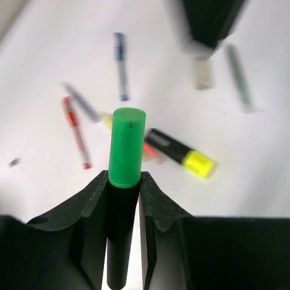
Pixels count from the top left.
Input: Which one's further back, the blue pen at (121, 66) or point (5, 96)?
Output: Point (5, 96) is further.
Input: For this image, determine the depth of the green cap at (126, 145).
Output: 10.9cm.
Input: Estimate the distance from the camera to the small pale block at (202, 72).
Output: Roughly 36.3cm from the viewpoint.
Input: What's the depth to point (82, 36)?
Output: Around 47.3cm.
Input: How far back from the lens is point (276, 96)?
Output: 32.3cm, roughly.
